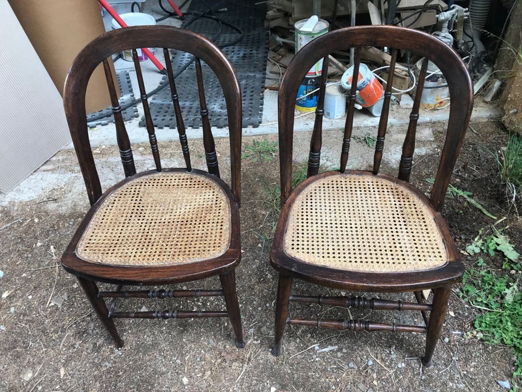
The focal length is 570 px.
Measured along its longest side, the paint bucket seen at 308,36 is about 0.2 m.
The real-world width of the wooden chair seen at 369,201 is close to 0.4 m.
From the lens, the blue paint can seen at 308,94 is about 2.0 m away.
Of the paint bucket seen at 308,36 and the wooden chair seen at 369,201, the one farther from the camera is the paint bucket.
